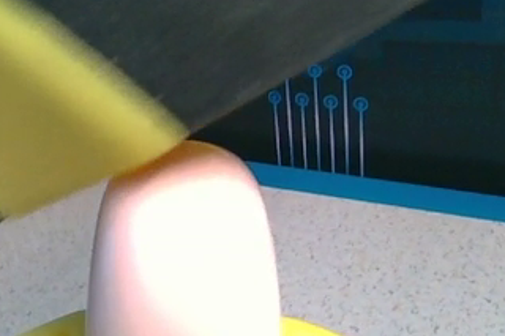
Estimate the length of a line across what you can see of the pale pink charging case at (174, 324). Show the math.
True size ~ 2.1 cm
Opposite edges: (87, 324), (280, 324)
Size in the image = 280 - 87 = 193 px
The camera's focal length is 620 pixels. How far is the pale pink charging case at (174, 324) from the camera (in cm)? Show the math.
Depth = focal length * true size / size in the image = 620 * 2.1 / 193 = 6.7 cm
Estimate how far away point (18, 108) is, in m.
0.062
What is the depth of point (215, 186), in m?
0.068
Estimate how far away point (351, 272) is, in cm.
58.4
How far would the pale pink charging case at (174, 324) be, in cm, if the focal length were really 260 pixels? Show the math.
Depth = focal length * true size / size in the image = 260 * 2.1 / 193 = 2.8 cm
